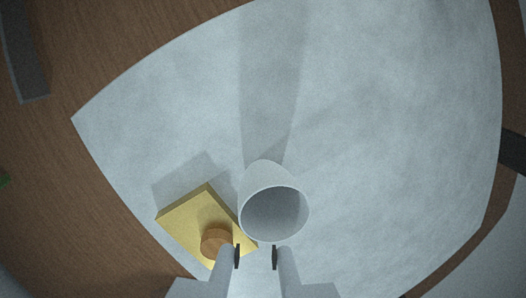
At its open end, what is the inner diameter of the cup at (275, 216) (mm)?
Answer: 61 millimeters.
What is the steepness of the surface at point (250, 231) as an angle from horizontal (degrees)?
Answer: 89°.
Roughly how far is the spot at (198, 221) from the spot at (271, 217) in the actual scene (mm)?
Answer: 91 millimeters.
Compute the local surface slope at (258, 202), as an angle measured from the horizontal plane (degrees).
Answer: 77°.
